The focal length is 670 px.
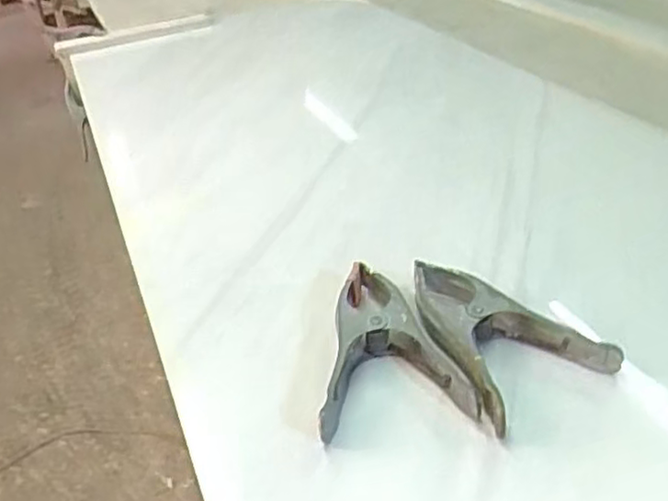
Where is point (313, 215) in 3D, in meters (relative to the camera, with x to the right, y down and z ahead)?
(-0.021, -0.036, 0.694)

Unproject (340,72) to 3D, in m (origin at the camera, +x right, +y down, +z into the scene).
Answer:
(0.009, -0.264, 0.998)

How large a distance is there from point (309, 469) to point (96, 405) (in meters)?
1.469

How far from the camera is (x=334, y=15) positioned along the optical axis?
1.220 metres

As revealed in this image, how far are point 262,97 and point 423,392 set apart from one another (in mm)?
625

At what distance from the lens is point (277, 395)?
0.485 metres

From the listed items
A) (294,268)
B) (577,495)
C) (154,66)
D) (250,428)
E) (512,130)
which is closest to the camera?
(577,495)

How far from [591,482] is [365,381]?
0.159 metres

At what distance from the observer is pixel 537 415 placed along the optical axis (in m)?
0.435

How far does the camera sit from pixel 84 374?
6.019 feet

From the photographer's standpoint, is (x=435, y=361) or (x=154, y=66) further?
(x=154, y=66)

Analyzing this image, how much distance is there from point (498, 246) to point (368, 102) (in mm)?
376

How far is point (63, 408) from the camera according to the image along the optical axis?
1.741 metres

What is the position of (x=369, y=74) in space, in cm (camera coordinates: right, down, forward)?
(5.2, -25.7, 98.1)

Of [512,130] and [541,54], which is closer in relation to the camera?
[512,130]

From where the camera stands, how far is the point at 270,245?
0.658 m

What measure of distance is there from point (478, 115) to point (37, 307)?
1.667 meters

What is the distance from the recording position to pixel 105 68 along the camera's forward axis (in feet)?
4.081

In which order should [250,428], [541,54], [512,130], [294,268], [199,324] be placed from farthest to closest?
[541,54] → [512,130] → [294,268] → [199,324] → [250,428]

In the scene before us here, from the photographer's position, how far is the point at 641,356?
0.631 meters

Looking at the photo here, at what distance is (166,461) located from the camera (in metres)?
1.538

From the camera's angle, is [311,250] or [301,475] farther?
[311,250]

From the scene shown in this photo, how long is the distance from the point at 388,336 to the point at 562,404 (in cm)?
13.0
